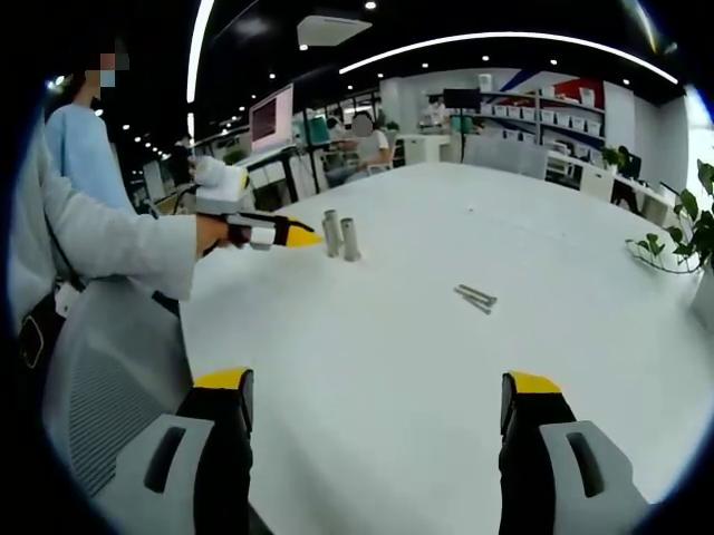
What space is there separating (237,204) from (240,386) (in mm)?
263

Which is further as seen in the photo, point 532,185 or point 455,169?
point 455,169

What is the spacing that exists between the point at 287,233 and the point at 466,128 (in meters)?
3.963

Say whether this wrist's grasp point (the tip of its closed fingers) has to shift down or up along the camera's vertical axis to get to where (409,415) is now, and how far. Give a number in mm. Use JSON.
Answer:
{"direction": "down", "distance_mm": 54}

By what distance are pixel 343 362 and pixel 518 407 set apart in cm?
18.3

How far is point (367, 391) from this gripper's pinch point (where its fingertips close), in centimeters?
7.4

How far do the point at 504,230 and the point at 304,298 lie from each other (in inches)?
14.97

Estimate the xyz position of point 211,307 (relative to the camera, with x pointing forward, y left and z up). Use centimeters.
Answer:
(30.5, 24.8, -5.6)

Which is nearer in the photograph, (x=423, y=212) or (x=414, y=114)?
(x=423, y=212)

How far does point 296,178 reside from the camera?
200.4 cm

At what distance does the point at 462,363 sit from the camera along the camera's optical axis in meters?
0.195

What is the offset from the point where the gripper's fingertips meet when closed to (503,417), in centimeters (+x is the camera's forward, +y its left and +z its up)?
(-6.5, -4.2, 1.1)

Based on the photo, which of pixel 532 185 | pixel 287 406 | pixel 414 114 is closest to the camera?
pixel 287 406

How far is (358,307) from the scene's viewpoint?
10.93 inches

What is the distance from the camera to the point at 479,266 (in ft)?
1.033

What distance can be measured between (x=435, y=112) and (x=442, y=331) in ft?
17.426

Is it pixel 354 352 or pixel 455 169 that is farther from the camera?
pixel 455 169

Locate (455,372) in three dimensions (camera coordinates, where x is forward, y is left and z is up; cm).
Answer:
(18.8, -7.7, -9.2)

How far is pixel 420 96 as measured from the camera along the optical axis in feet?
14.721

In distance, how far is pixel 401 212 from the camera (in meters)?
0.517

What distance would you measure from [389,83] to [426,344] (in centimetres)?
660.1

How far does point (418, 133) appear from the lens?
4.864 metres

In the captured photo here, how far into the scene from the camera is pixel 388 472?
124 millimetres

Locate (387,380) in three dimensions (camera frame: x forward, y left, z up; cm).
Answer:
(19.3, -1.6, -9.7)

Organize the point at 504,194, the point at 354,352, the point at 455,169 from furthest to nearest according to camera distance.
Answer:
the point at 455,169, the point at 504,194, the point at 354,352

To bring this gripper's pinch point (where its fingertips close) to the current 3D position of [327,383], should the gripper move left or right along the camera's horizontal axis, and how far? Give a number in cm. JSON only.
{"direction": "left", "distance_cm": 4.3}

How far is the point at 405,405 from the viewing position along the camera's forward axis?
0.171 m
